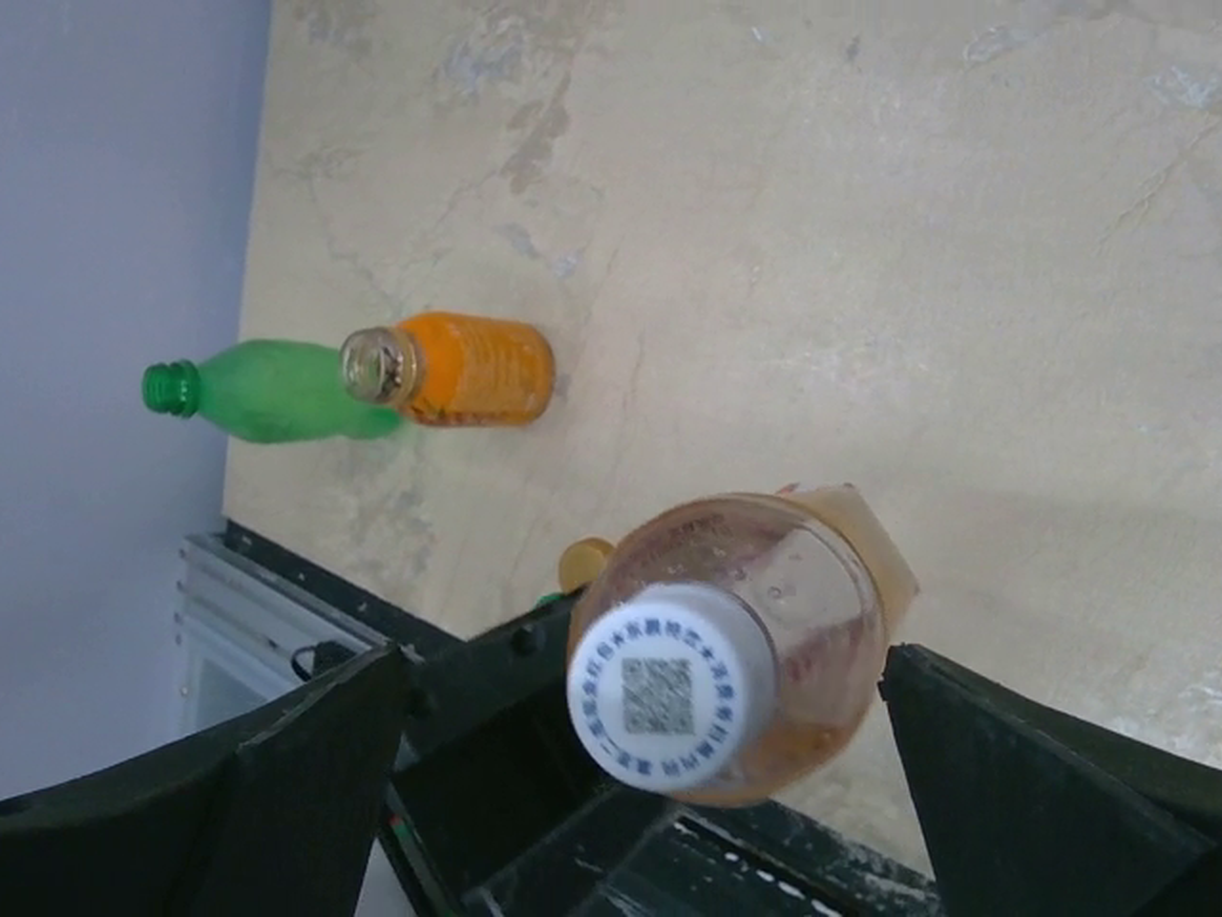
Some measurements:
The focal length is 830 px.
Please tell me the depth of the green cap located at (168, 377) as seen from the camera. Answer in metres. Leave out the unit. 0.437
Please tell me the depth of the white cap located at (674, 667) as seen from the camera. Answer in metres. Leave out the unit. 0.123
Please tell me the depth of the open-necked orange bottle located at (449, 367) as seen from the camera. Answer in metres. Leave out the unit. 0.425
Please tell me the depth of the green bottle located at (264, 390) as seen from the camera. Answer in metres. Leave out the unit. 0.468
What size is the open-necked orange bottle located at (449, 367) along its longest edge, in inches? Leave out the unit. 4.7
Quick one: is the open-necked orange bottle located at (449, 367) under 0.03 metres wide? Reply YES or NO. NO
